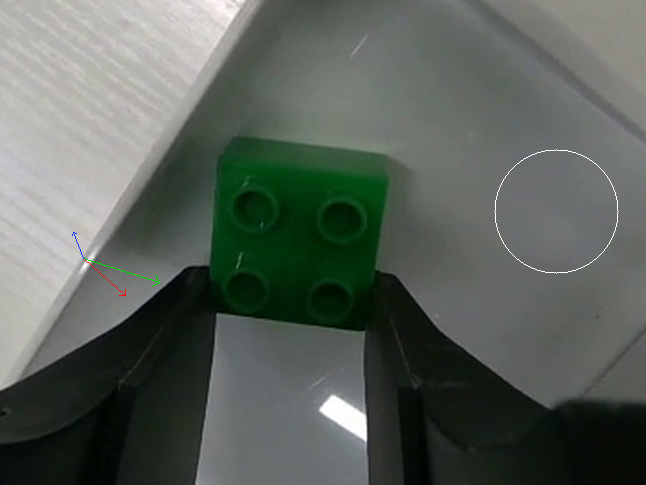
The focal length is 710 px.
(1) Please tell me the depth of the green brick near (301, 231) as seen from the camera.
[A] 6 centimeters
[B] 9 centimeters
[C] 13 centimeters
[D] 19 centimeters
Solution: [C] 13 centimeters
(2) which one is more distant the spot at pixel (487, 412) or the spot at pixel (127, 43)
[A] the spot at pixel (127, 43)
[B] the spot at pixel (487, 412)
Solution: [A] the spot at pixel (127, 43)
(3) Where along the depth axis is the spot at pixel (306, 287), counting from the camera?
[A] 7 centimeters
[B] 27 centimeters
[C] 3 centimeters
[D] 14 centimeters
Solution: [D] 14 centimeters
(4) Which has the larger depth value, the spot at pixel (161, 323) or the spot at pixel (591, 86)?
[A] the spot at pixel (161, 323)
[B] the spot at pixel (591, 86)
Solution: [B] the spot at pixel (591, 86)
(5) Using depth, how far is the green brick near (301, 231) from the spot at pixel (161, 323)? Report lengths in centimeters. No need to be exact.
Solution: 3 centimeters
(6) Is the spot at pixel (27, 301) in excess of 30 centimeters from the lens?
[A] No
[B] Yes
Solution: [A] No
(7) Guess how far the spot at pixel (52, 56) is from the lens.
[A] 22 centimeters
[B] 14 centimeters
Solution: [B] 14 centimeters
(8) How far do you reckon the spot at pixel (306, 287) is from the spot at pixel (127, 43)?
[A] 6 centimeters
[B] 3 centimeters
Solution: [A] 6 centimeters
